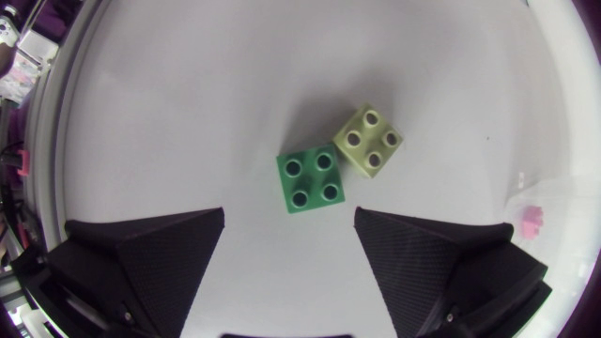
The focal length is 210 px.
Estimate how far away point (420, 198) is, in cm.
13.0
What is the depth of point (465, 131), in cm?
13.3
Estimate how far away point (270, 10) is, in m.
0.135
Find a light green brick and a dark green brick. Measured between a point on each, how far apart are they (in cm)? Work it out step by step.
Light green brick: pixel (368, 140), depth ≈ 11.1 cm
Dark green brick: pixel (310, 174), depth ≈ 11.0 cm
Offset across the image ≈ 3.7 cm
Depth offset = 11.1 - 11.0 = 0.1 cm
Distance = √(offset across the image² + depth offset²) = √(3.7² + 0.1²) = 3.7 cm
